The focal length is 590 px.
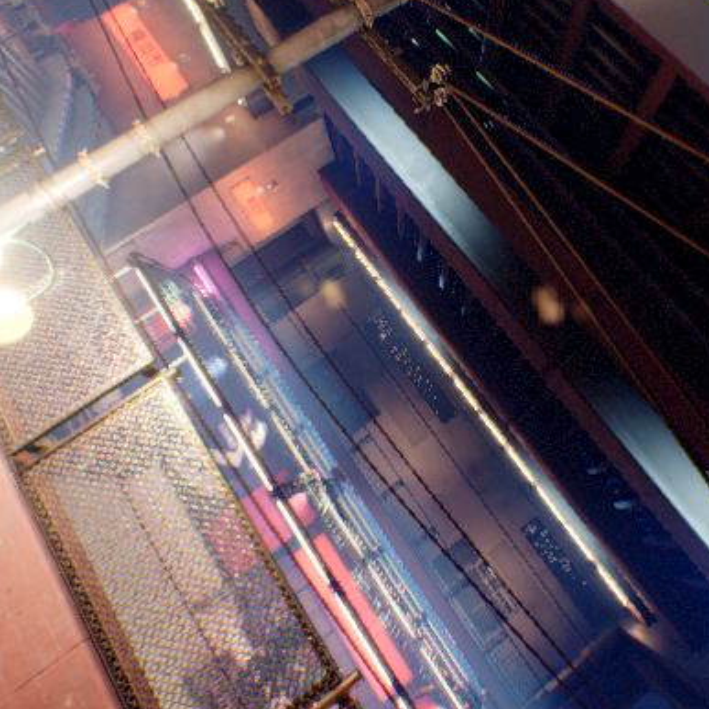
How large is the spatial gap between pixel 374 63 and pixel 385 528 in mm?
19592

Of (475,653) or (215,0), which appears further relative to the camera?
(475,653)

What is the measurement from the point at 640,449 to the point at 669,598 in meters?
12.8

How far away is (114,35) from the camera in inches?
1171

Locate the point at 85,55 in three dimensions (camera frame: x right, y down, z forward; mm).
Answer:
(-13296, -15059, 29908)

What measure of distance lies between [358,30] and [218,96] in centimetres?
121

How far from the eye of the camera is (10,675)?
4251mm

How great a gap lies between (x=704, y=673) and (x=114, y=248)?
1138 inches

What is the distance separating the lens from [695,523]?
1375 centimetres

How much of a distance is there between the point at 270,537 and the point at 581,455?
46.0 feet

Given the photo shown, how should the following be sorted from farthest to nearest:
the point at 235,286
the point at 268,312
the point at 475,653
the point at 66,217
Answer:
the point at 268,312, the point at 235,286, the point at 475,653, the point at 66,217

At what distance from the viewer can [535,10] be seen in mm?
9480

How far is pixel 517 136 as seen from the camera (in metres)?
11.0

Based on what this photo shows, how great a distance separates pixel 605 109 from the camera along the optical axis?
925 centimetres

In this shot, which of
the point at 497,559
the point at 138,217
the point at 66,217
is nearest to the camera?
the point at 66,217

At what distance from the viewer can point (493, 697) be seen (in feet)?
79.6

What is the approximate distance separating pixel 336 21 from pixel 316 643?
439 centimetres

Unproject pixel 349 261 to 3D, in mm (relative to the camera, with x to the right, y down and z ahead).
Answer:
(-259, -9342, 57470)

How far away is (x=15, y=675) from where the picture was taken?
4244 mm

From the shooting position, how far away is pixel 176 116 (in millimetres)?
4304

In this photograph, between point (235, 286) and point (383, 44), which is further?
point (235, 286)

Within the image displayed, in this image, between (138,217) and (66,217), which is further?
(138,217)

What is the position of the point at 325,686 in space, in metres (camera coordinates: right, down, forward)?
(-0.15, 2.04, 3.91)
